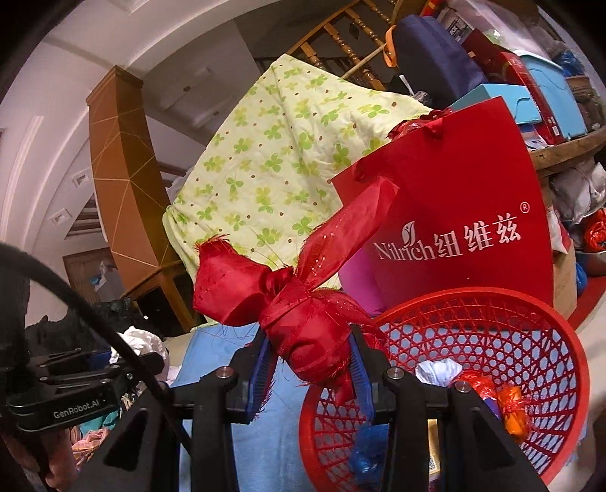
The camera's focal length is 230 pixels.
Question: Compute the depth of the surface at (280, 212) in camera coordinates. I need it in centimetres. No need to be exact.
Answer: 116

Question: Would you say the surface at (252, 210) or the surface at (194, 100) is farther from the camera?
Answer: surface at (194, 100)

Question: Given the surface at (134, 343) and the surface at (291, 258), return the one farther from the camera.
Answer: surface at (291, 258)

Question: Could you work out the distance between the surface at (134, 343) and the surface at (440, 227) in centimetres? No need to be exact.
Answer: 36

